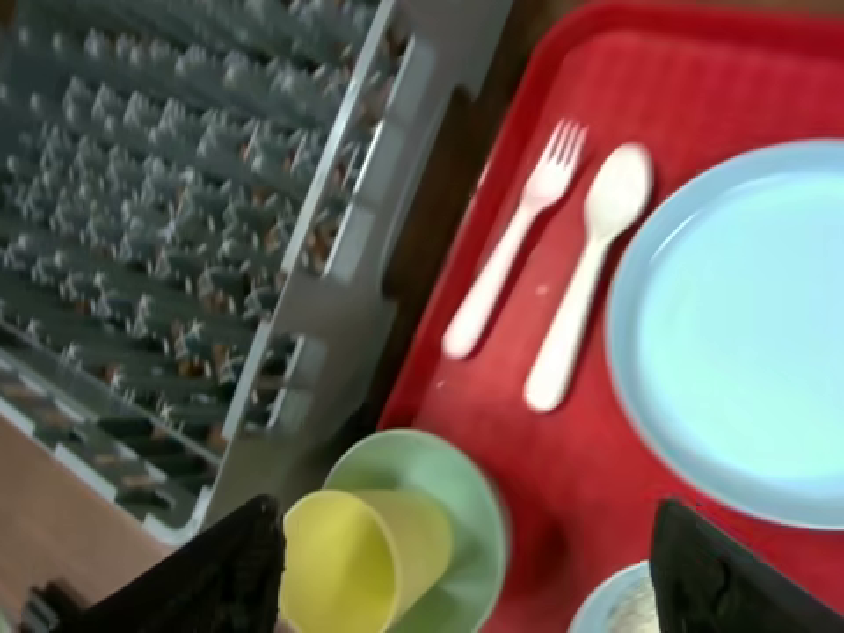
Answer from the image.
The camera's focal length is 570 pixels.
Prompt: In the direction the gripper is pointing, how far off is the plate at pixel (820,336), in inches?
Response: 7.2

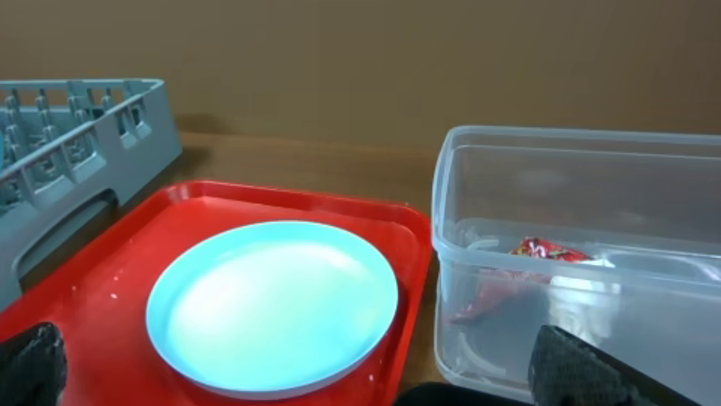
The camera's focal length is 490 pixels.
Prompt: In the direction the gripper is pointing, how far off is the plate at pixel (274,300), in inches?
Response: 9.0

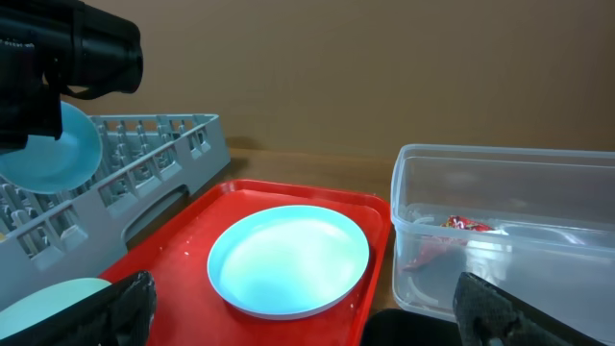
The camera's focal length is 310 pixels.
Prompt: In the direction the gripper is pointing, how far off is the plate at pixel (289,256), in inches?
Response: 9.0

